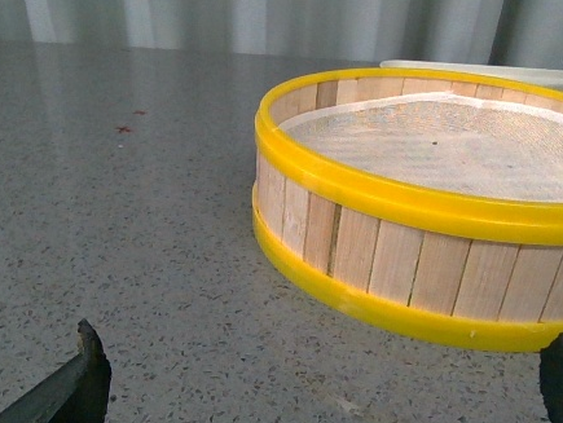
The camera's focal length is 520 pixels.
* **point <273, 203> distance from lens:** 25 cm
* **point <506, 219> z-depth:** 19 cm
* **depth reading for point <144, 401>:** 18 cm
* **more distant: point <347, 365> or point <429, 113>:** point <429, 113>
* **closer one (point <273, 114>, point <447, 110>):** point <273, 114>
